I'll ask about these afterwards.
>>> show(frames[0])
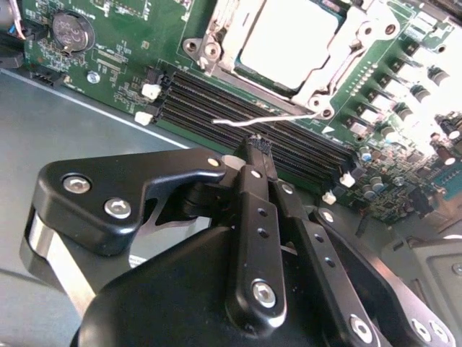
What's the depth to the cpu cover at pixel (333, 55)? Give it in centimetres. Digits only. 15.5
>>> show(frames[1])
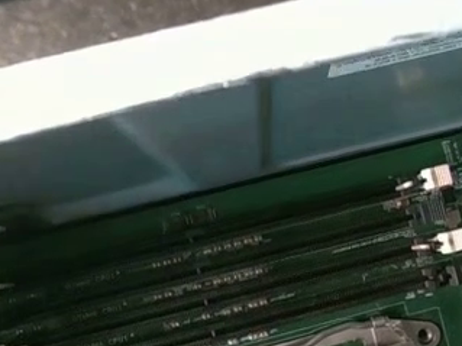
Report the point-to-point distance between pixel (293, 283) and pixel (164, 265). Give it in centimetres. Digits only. 4.2
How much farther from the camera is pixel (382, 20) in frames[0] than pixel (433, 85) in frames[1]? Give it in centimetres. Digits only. 2.8
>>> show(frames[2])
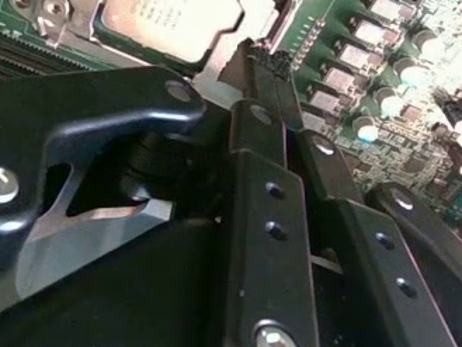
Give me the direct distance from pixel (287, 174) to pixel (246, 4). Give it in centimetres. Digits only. 10.1
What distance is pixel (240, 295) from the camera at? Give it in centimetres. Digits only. 7.1
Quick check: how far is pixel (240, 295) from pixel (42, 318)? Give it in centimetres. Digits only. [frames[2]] 2.3
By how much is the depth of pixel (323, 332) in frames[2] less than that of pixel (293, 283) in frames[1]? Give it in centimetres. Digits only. 10.2
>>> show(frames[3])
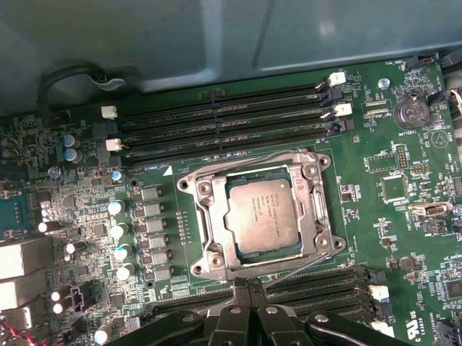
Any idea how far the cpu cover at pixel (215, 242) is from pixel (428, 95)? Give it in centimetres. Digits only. 17.9
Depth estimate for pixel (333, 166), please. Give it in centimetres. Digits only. 19.2
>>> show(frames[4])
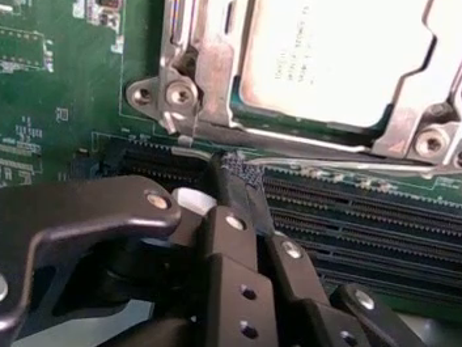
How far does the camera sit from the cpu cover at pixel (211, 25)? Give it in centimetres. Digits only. 13.4
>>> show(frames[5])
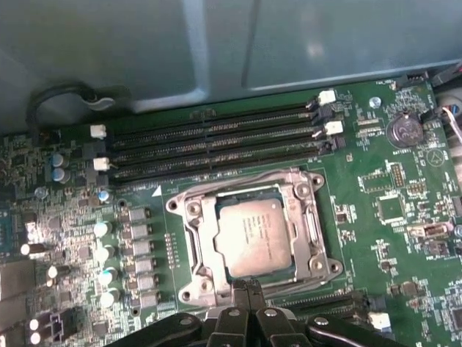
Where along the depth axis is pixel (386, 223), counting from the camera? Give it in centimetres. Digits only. 18.7
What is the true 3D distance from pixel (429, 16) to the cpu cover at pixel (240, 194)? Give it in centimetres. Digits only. 13.5
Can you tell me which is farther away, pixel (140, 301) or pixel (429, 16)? pixel (140, 301)
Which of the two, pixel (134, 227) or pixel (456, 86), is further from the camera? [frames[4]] pixel (456, 86)
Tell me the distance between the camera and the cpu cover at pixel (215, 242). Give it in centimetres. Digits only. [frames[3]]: 18.0
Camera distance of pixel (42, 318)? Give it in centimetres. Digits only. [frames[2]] 6.4
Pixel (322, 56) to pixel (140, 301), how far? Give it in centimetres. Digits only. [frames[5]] 17.9
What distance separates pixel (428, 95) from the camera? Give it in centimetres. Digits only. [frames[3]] 19.8
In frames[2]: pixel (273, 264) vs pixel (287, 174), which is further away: pixel (287, 174)
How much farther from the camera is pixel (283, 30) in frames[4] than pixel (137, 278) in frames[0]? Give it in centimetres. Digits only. 7.0
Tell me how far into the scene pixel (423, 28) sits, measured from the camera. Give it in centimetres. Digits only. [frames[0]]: 14.9
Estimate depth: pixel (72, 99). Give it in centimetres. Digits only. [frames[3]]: 18.0
